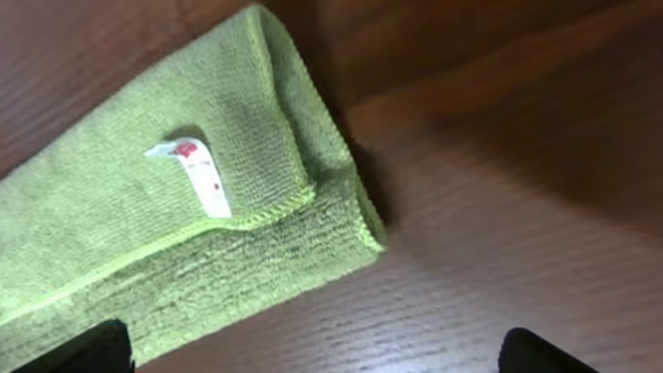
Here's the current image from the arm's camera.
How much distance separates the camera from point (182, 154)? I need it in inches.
I'd say 6 inches.

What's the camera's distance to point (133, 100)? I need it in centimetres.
16 centimetres or so.

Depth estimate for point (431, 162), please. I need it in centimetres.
The depth is 16 centimetres.

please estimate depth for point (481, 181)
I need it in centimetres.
Around 15 centimetres.

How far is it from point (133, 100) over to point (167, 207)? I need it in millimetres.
Estimated: 44 millimetres.

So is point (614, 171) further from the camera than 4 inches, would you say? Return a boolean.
True

